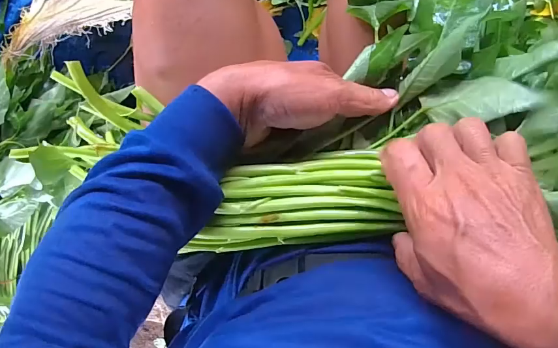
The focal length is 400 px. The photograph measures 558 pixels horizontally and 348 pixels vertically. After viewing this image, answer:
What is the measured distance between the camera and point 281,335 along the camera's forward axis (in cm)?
24.9

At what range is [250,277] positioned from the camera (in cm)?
33.4

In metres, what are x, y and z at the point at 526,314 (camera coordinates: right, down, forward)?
(0.136, 0.076, 0.181)

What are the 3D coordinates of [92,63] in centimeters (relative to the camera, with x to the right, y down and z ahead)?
(-36.4, -22.1, 70.4)

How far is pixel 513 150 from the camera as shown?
0.763ft

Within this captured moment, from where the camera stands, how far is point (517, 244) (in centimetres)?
19.6

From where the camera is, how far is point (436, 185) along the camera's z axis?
0.233 metres

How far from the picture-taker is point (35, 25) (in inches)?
20.68

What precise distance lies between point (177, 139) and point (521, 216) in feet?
0.724

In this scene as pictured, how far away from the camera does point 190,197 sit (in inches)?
10.67

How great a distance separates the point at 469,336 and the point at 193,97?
0.250 metres

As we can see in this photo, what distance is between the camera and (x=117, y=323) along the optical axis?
9.47 inches

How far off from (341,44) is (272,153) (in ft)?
0.421

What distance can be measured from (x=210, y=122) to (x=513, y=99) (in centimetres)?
22.2

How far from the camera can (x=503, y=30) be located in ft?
1.045

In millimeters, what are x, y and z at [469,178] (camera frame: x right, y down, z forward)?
(116, 1, 227)
